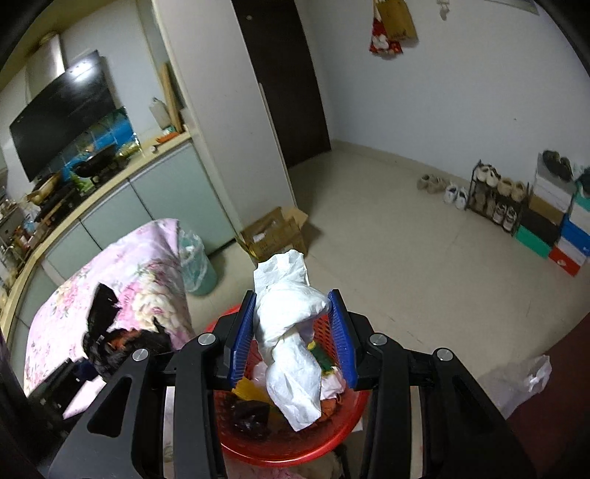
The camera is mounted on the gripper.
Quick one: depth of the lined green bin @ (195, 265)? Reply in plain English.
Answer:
From the lens, the lined green bin @ (195, 265) is about 1056 millimetres away.
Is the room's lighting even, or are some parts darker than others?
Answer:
Uneven, with darker areas
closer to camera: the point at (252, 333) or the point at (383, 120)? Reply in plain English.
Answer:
For the point at (252, 333) versus the point at (383, 120), closer to the camera is the point at (252, 333).
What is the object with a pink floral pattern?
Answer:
It is a cloth covering a table.
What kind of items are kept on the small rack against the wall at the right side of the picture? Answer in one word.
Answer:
Shoes
